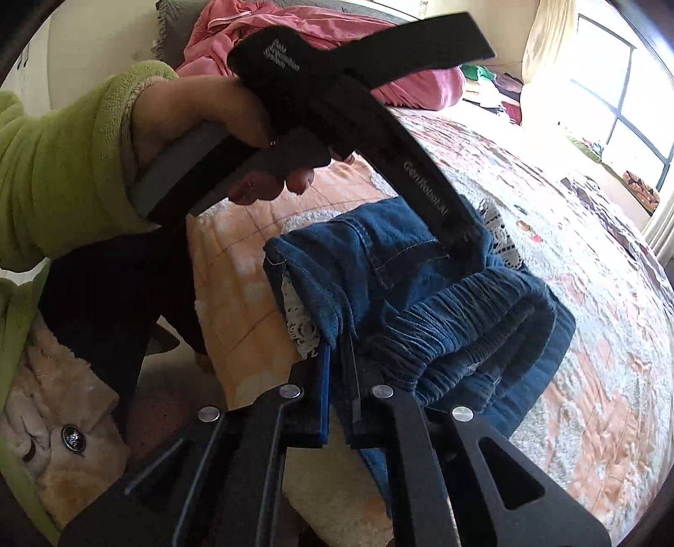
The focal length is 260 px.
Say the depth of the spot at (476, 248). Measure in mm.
144 mm.
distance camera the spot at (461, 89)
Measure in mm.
707 mm.
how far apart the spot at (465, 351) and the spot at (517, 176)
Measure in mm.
550 mm.
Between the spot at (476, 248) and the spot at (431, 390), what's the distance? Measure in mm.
91 mm.
